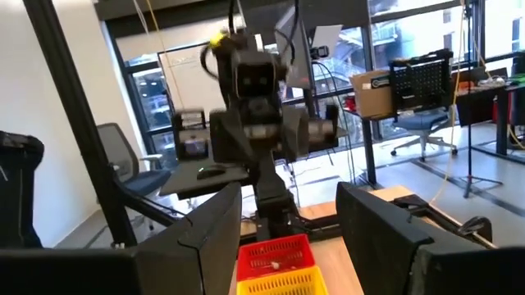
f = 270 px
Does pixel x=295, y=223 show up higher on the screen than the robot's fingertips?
no
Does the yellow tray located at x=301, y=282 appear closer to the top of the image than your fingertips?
no
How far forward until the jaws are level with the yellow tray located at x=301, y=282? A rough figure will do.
27 cm
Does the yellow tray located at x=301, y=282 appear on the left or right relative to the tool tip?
right
